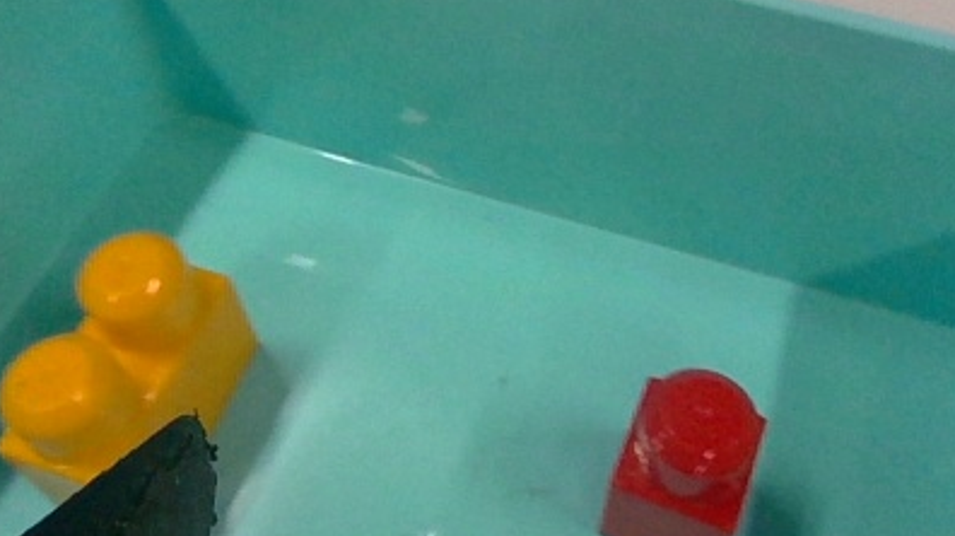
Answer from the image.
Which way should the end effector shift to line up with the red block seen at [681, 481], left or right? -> The answer is right.
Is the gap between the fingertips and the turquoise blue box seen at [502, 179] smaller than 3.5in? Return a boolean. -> False
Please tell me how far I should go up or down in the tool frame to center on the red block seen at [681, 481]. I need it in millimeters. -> In the tool frame, the vertical correction needed to align with the red block seen at [681, 481] is 83mm down.
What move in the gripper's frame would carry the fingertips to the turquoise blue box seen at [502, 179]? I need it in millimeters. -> Go 17mm to the left, 68mm down and 204mm forward.
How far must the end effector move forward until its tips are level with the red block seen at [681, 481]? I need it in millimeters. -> 84mm.
